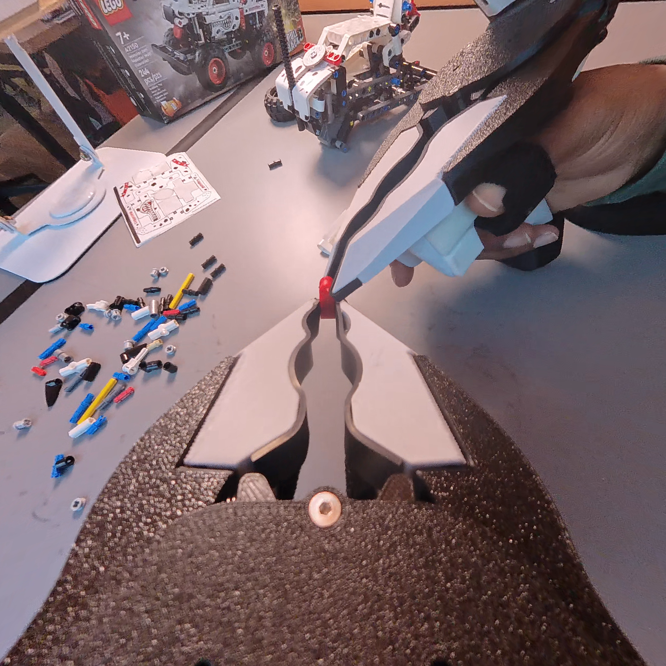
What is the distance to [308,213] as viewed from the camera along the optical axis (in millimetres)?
285

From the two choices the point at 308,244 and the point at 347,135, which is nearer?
the point at 308,244

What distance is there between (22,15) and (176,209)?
187mm

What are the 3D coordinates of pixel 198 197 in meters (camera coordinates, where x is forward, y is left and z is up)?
(0.327, 0.158, 0.159)

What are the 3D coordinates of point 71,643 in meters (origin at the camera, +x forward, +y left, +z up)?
(0.038, 0.036, -0.043)

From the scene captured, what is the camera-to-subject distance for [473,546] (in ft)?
0.156

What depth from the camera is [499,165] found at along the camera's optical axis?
4.54 inches

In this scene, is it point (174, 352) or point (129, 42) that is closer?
point (174, 352)

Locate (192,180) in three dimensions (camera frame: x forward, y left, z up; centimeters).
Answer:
(34.8, 17.5, 19.0)

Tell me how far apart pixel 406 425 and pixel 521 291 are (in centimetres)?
18.7

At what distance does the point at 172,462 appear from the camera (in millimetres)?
64

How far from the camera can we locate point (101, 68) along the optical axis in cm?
168.1

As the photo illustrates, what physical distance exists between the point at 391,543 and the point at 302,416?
36 mm

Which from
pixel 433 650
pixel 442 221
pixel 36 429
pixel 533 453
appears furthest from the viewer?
pixel 36 429

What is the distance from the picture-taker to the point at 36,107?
2.119 metres

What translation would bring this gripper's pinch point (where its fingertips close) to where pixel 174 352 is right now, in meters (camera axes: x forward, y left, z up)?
(0.084, 0.135, -0.031)

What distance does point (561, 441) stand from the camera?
16.0cm

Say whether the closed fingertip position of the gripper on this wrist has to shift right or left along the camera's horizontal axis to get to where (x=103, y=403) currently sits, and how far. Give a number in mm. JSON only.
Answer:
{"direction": "left", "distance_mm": 182}

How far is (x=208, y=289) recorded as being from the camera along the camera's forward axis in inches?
10.34

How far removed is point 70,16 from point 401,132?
176.2 cm

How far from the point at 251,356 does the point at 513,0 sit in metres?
0.203

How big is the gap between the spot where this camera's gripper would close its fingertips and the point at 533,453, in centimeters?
14.2

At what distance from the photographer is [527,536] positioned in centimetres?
5.2

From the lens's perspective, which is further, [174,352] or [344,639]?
[174,352]

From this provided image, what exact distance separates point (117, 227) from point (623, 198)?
467mm

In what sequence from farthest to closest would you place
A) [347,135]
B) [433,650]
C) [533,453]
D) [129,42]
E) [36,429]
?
1. [129,42]
2. [347,135]
3. [36,429]
4. [533,453]
5. [433,650]

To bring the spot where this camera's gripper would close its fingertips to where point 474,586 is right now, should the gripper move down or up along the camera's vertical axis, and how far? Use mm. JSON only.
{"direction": "down", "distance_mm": 54}
